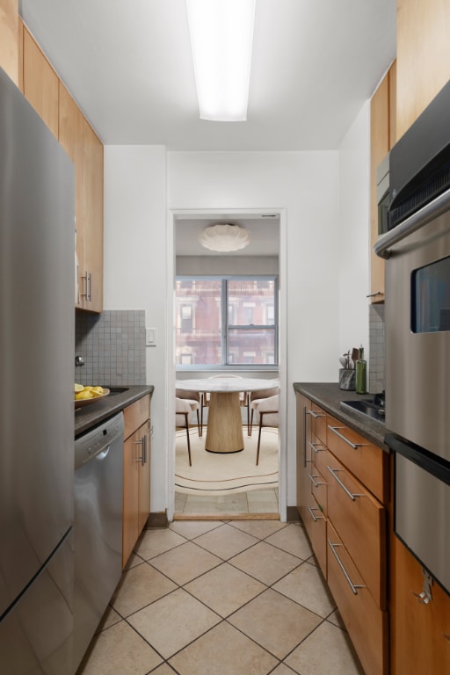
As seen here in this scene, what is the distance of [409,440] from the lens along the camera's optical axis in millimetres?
973

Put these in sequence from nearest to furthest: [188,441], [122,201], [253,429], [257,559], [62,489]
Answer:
1. [62,489]
2. [257,559]
3. [122,201]
4. [188,441]
5. [253,429]

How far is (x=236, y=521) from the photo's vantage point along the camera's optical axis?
8.79 ft

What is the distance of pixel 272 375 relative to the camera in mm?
5992

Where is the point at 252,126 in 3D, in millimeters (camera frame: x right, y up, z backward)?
(167, 1273, -2418)

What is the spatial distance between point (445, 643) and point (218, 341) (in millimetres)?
5456

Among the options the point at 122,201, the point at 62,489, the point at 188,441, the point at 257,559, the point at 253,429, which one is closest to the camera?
the point at 62,489

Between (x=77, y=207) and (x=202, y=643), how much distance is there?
6.95 ft

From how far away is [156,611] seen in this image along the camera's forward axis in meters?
1.77

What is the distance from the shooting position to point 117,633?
1.64 meters

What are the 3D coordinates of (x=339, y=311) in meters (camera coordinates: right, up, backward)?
(0.78, 0.18, -2.73)

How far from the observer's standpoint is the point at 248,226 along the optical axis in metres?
4.91

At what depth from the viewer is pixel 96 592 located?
4.90 ft

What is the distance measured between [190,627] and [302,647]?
0.46 m

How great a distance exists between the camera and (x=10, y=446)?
72cm

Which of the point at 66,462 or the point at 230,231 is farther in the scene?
the point at 230,231

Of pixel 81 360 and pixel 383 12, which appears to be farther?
pixel 81 360

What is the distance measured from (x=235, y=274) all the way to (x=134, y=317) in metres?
3.63

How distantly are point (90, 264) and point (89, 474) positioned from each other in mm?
1394

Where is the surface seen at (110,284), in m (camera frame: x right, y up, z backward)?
(-0.77, 0.36, -2.70)

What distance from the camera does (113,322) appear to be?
8.80 feet

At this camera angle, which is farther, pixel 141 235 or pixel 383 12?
pixel 141 235

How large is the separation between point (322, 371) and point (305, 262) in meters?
0.76
